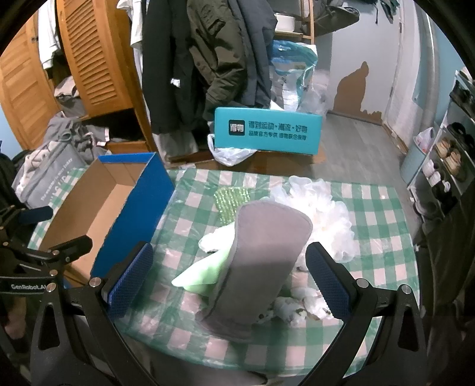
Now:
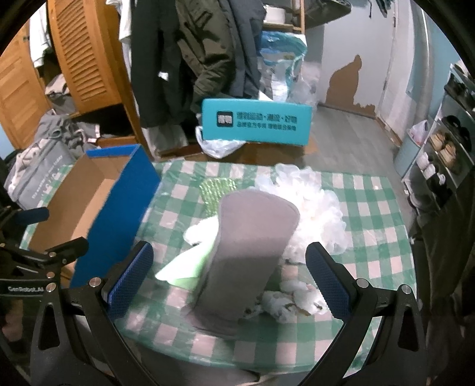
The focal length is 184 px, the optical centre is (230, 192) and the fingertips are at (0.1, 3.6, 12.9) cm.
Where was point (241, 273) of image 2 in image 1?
[257, 280]
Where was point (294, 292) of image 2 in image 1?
[305, 298]
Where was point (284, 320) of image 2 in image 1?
[295, 325]
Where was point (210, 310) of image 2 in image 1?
[226, 315]
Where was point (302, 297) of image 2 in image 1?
[311, 302]
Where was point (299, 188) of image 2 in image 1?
[312, 200]
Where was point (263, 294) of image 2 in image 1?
[276, 300]
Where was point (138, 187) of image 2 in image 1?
[153, 194]
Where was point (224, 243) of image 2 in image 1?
[241, 251]
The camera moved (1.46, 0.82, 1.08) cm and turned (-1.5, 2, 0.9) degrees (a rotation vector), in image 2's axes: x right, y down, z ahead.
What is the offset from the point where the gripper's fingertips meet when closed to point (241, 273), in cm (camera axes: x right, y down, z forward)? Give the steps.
In image 1: (257, 280)
Lens distortion: too large to triangulate
Depth by eye ≈ 19.7 cm
Right of the camera ≈ 1.3 cm
Down from the camera ≈ 9.4 cm
From the fingertips = (right, down, depth) − fingertips = (1.3, 9.4, 19.7) − (0.1, 3.6, 12.9) = (1.2, 5.8, 6.8) cm
If I closed now, would that point be between the fingertips? no
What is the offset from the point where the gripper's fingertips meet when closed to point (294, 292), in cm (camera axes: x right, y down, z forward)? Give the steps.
In image 1: (305, 298)
Lens distortion: too large to triangulate
Depth by eye ≈ 22.3 cm
Right of the camera ≈ 9.2 cm
Down from the camera ≈ 14.4 cm
From the fingertips = (right, down, depth) − fingertips = (9.2, 14.4, 22.3) − (0.1, 3.6, 12.9) = (9.1, 10.8, 9.4) cm
If I closed now, would that point be between the fingertips? no
